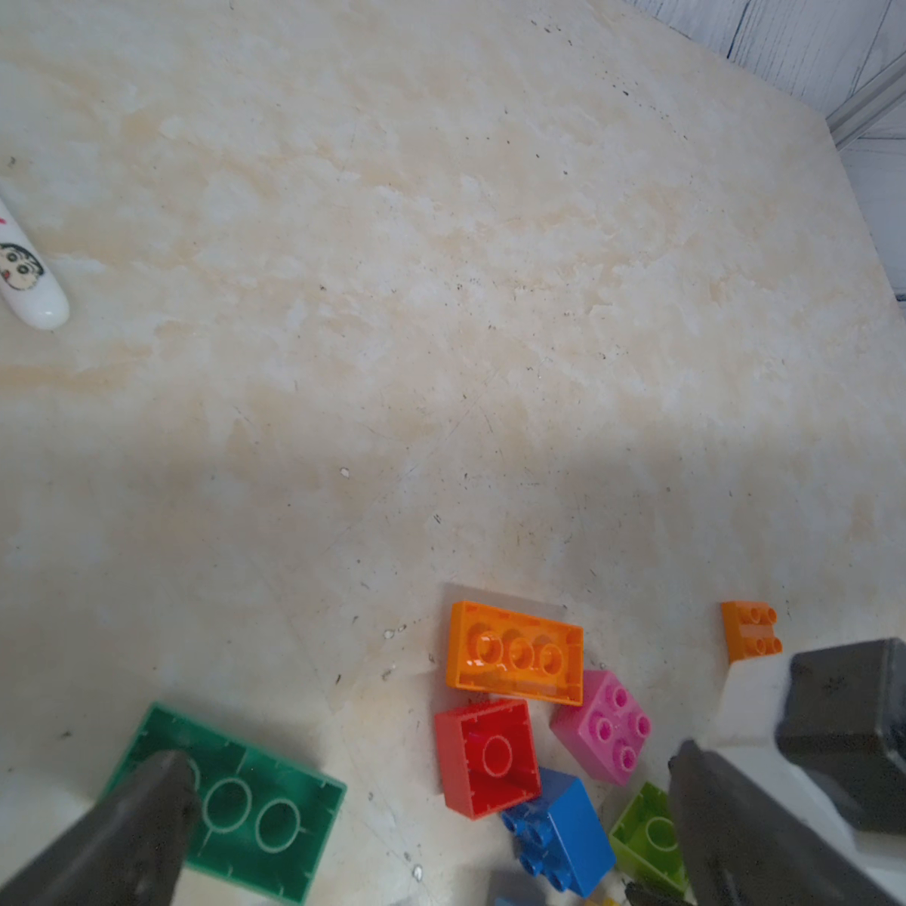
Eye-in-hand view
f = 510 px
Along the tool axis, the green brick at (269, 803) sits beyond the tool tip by three centimetres.
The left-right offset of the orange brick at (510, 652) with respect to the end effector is four centimetres right.
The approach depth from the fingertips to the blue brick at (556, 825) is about five centimetres.
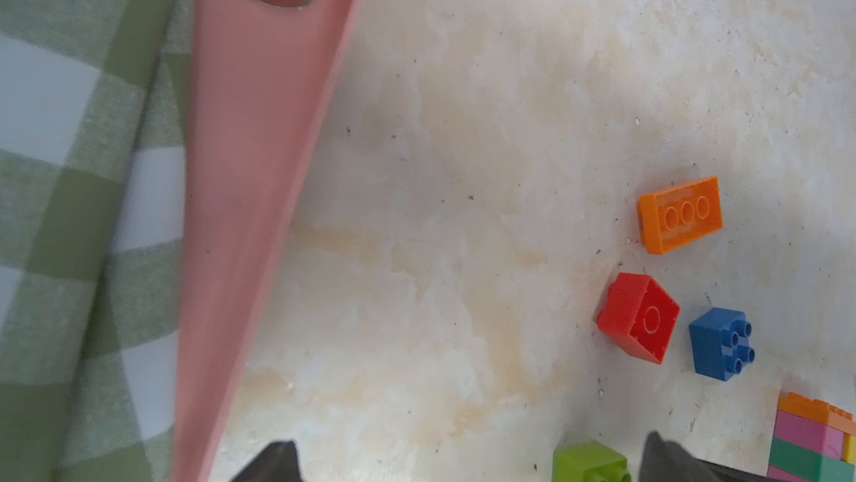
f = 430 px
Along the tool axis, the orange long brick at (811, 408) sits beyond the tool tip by fifteen centimetres.
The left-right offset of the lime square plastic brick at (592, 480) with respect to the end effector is six centimetres right.
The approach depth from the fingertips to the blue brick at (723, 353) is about thirteen centimetres.
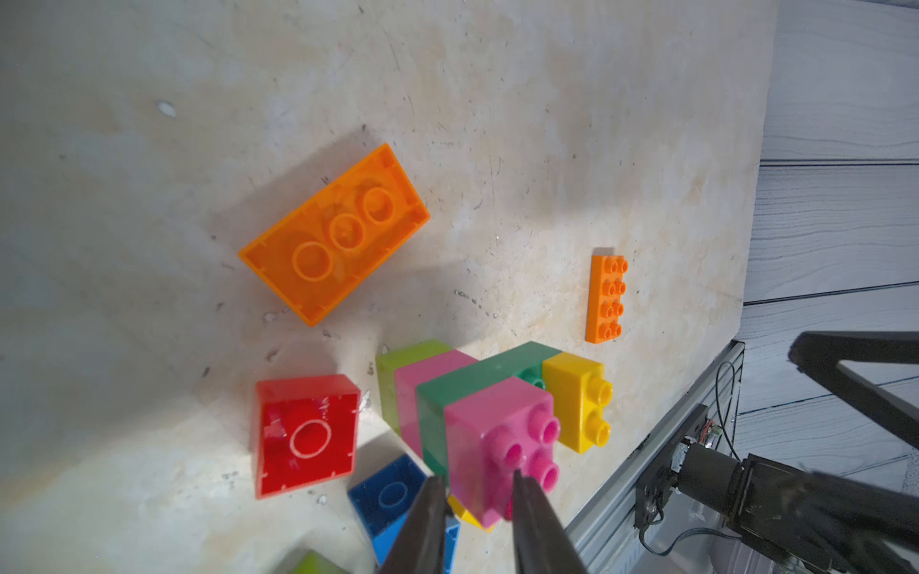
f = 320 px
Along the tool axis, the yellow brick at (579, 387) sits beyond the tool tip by three centimetres.
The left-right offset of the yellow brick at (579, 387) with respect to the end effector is four centimetres right.
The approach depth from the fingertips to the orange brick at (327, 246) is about five centimetres.
